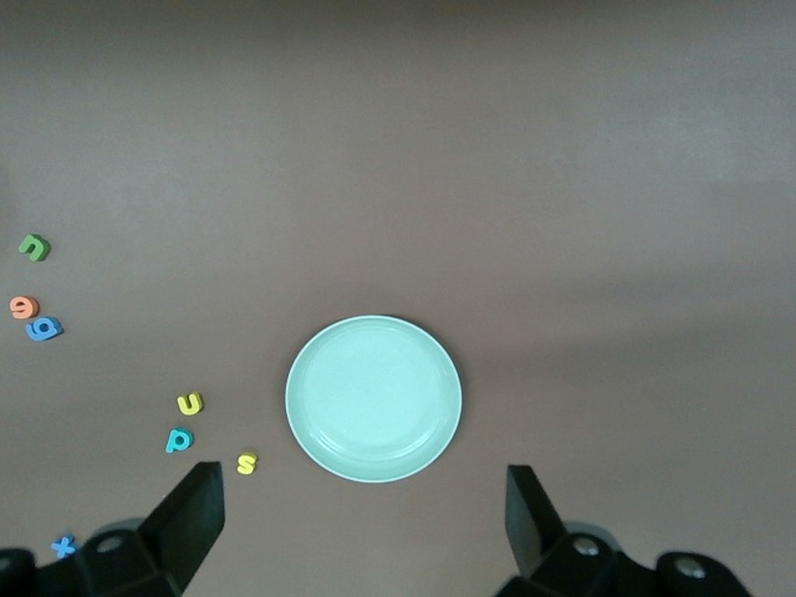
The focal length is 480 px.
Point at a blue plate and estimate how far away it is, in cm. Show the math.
Pixel: (374, 388)
Endpoints: (286, 399), (460, 399)
Apparent size = 460 − 286 = 174 px
Real size ≈ 19.7 cm
Depth = focal length × real size / apparent size = 480 × 19.7 / 174 = 54.3 cm
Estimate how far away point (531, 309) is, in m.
0.54
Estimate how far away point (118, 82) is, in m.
0.51
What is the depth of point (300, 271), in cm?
53.9
